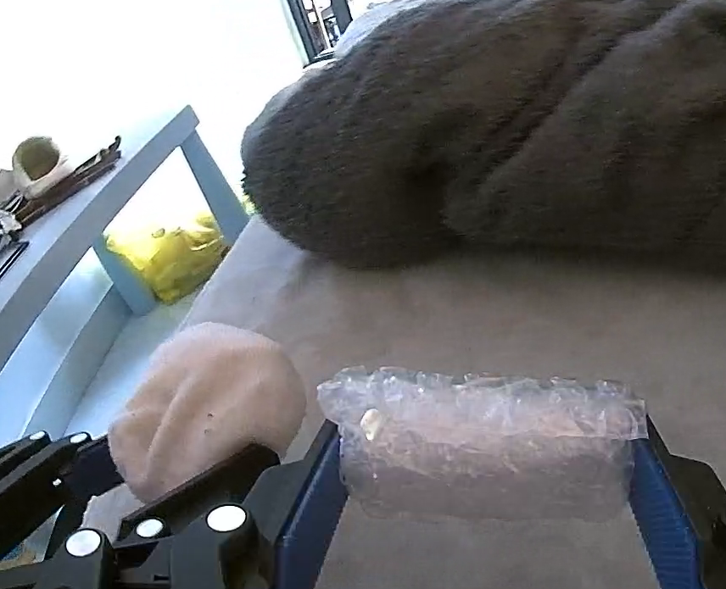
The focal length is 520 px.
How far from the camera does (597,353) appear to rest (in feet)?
0.750

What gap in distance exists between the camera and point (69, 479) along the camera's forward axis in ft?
0.490

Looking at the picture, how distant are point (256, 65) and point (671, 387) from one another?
2.110 m

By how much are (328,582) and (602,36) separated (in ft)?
0.975

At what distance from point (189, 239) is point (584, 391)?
1.254 meters

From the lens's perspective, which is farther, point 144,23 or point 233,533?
point 144,23

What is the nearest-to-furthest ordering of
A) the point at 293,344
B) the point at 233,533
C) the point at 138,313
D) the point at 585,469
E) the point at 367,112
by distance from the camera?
the point at 233,533
the point at 585,469
the point at 367,112
the point at 293,344
the point at 138,313

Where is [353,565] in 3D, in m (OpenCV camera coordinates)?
(-0.009, 0.107, 0.189)

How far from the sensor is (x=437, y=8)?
257 millimetres

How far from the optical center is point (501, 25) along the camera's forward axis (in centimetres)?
24.0

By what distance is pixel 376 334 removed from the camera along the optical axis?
0.287 meters

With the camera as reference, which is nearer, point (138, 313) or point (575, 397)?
point (575, 397)

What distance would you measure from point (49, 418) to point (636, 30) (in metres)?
1.311

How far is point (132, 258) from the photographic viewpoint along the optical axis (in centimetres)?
124.1

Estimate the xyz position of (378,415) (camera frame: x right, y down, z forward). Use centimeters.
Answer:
(0.3, 2.6, 10.9)

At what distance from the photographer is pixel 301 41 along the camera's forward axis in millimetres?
2247

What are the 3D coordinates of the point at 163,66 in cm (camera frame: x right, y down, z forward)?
(-68.2, -70.9, 149.2)

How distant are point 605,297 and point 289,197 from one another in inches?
7.07

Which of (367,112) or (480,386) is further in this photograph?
(367,112)

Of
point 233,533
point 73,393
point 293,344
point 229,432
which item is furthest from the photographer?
point 73,393

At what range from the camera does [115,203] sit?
0.706m

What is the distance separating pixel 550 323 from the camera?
0.252m

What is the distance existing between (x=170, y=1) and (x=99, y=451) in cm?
178.9
